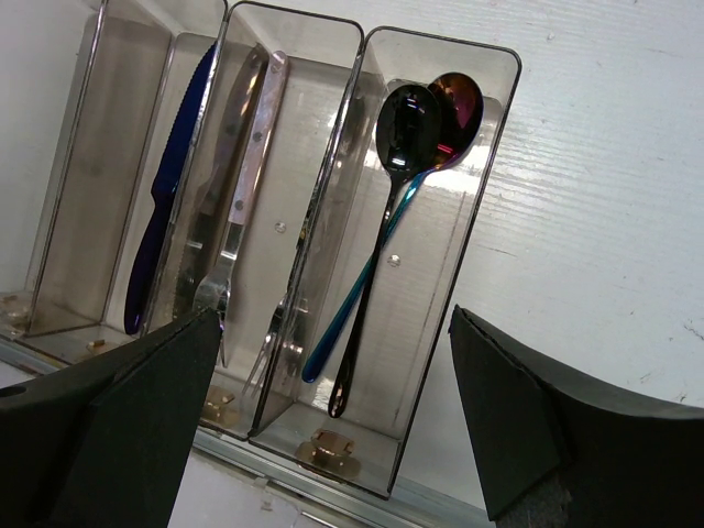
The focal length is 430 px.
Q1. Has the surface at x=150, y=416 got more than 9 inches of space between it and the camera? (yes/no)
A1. no

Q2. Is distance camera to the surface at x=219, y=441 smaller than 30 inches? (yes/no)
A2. yes

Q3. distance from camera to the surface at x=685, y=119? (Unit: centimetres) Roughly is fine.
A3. 24 centimetres

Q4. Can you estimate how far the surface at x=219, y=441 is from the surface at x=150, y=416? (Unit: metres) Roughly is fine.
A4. 0.23 metres

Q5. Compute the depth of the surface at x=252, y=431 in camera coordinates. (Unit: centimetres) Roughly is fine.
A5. 23 centimetres

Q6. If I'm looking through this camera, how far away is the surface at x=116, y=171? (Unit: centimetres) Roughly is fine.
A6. 31 centimetres

